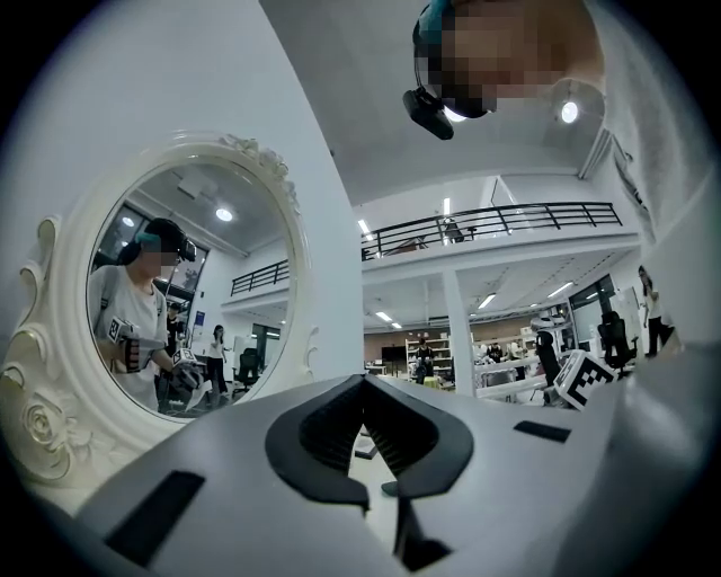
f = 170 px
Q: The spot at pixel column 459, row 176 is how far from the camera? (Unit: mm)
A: approximately 3323 mm
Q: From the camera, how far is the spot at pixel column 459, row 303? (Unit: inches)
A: approximately 104.6 in
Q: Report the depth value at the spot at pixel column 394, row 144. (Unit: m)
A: approximately 3.007 m
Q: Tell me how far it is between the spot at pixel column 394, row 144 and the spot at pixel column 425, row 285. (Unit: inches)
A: approximately 123.8 in
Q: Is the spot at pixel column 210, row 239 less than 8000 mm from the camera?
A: yep
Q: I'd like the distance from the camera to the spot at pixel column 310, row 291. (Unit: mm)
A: approximately 508 mm
